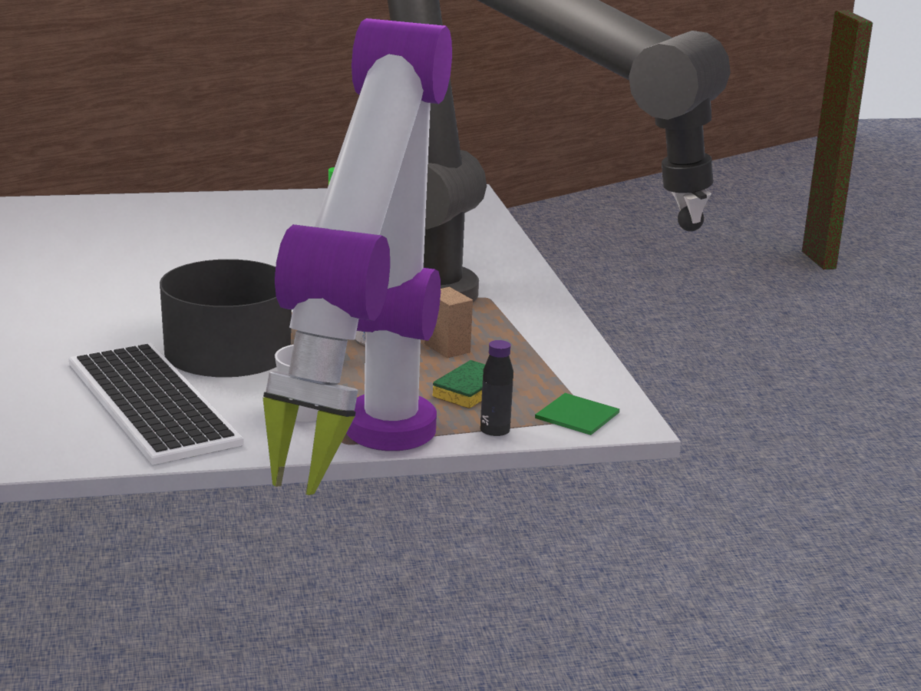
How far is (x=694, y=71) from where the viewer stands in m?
2.153

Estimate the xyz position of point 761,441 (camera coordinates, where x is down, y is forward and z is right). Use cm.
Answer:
(26.0, 416.9, 81.9)

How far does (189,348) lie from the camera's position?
7.488ft

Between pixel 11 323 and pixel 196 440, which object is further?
pixel 11 323

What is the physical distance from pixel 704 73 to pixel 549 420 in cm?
53.9

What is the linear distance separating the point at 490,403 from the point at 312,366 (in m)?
0.474

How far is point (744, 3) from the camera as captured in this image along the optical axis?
21.048 ft

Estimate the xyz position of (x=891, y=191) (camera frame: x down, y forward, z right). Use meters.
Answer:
(-0.634, 6.321, 1.776)

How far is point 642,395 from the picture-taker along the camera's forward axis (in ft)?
7.521

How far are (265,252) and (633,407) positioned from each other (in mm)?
851

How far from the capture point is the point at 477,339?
245.7 centimetres

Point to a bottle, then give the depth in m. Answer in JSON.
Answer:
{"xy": [496, 390], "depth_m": 2.119}

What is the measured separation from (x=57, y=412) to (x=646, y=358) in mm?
2736

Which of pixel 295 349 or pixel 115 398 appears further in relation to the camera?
pixel 115 398

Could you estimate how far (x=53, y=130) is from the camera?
14.990 ft

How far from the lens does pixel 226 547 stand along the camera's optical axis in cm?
355.3

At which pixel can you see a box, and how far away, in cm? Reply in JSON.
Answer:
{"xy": [452, 325], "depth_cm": 236.7}

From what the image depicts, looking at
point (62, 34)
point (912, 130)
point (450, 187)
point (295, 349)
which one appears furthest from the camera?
point (912, 130)

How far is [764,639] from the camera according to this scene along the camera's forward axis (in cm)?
329.6
